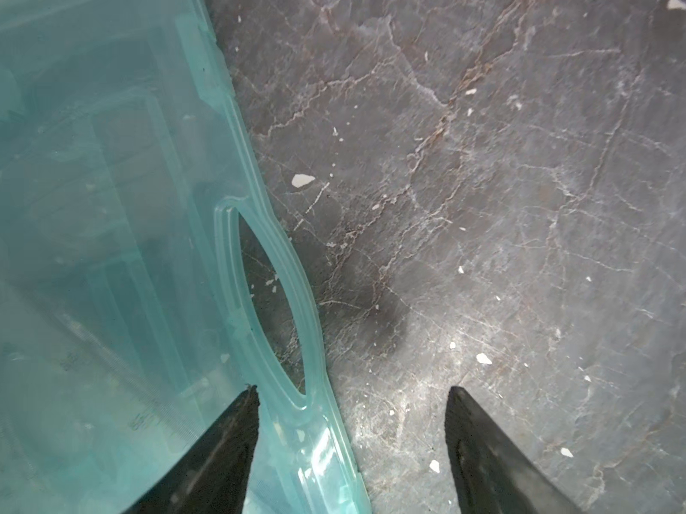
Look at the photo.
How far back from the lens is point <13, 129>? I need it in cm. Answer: About 11.4 cm.
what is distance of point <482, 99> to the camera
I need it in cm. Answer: Approximately 10.9 cm.
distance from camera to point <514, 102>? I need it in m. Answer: That's 0.109 m.
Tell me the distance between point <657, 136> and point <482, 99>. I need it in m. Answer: ~0.072 m
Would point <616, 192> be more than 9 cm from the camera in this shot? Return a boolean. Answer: True
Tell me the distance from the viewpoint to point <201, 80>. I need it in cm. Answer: The depth is 11.0 cm.
